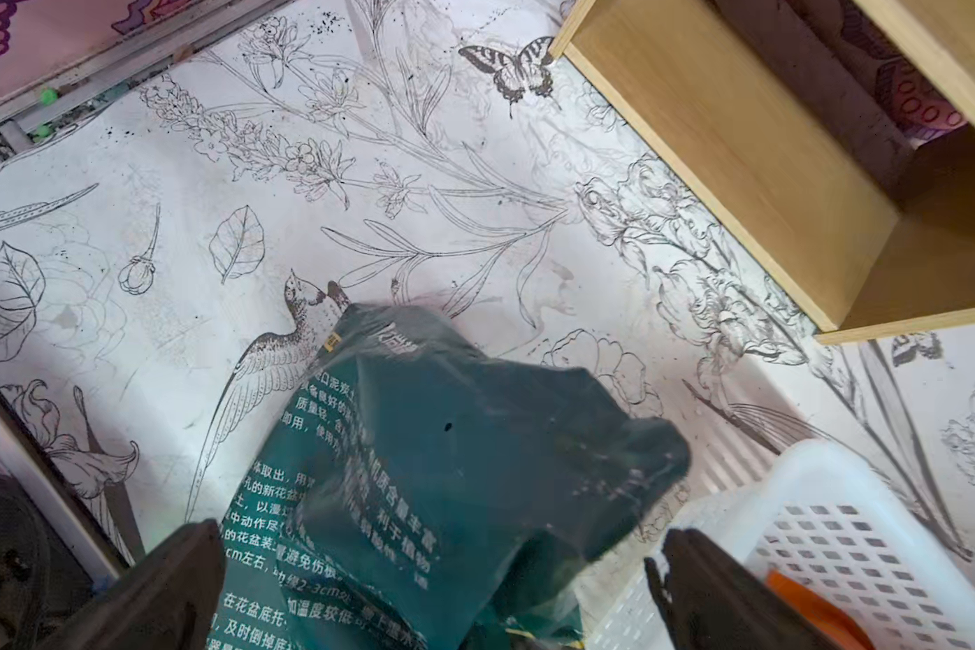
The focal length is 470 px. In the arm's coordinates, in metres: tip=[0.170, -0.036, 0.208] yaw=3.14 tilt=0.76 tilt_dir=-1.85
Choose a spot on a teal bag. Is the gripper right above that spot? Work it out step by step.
Teal bag: pixel (453, 473)
Spot straight below the gripper: (420, 526)
Offset right in the image ≈ 0.007 m
Offset up in the image ≈ 0.012 m
Image right, in the arm's axes = (cos(yaw), sin(yaw)) = (cos(3.14), sin(3.14)) = (-1.000, 0.002)
Image up, in the arm's axes = (-sin(yaw), cos(yaw)) = (-0.002, -1.000)
Move = offset right × image right + offset up × image up = 0.007 × (-1.000, 0.002) + 0.012 × (-0.002, -1.000) = (-0.007, -0.012) m
Target = tip + move = (0.170, -0.036) + (-0.007, -0.012) = (0.163, -0.048) m
Length of the move = √((-0.007)² + (-0.012)²) = 0.014 m
Lined up (within 0.02 m)? 0.014 < 0.02, so yes
